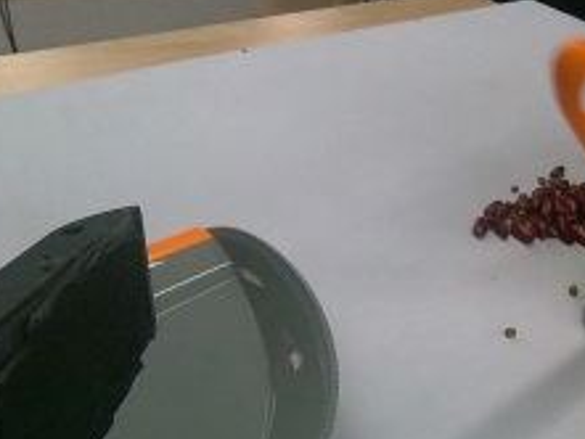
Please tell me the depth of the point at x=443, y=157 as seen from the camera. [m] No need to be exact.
About 0.36 metres.
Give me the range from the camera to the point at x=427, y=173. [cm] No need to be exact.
About 34 centimetres.
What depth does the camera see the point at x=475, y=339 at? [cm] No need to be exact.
About 24 centimetres.
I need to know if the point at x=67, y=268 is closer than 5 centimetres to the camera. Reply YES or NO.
NO.
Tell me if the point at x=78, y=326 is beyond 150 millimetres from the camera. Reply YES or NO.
NO.
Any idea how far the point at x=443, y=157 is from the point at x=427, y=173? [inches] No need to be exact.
About 1 inch.
